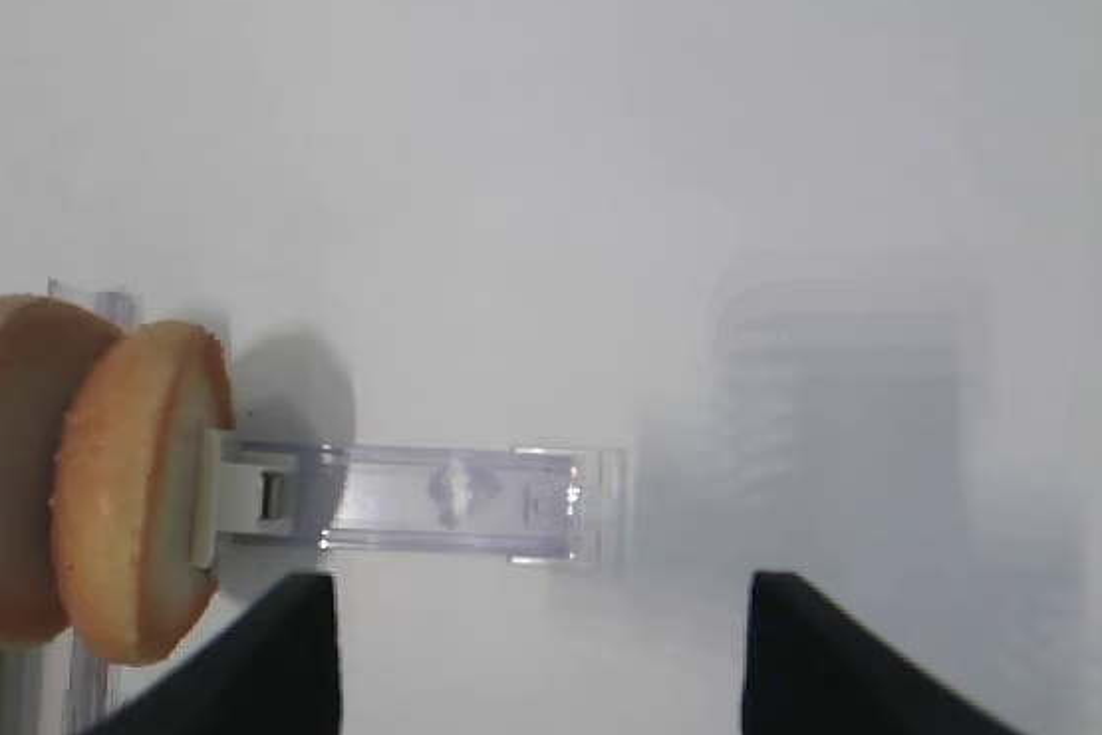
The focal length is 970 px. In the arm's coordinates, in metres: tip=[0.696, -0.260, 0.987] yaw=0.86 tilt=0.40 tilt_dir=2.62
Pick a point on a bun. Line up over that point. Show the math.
Bun: at (134, 594)
Spot straight below the gripper: (583, 523)
Gap right in the image ~ -0.106 m
Gap up in the image ~ -0.012 m
Image right, in the arm's axes = (cos(yaw), sin(yaw)) = (cos(0.86), sin(0.86)) = (0.652, 0.758)
Image up, in the arm's axes = (-sin(yaw), cos(yaw)) = (-0.758, 0.652)
Move = gap right * image right + gap up * image up = -0.106 * (0.652, 0.758) + (-0.012) * (-0.758, 0.652) = (-0.060, -0.088) m
New position = tip + move = (0.696, -0.260) + (-0.060, -0.088) = (0.636, -0.348) m
Distance to move = sqrt((-0.060)**2 + (-0.088)**2) = 0.107 m
Lined up already (within 0.02 m)? 0.107 >= 0.02, so no
